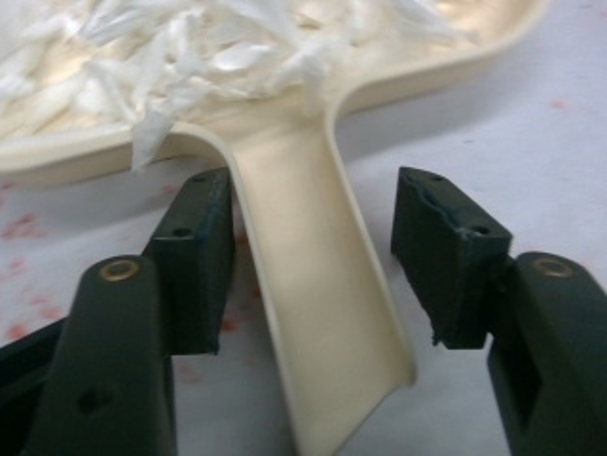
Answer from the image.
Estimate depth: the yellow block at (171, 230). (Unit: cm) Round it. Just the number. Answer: not found
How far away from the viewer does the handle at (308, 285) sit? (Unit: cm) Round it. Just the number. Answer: 10
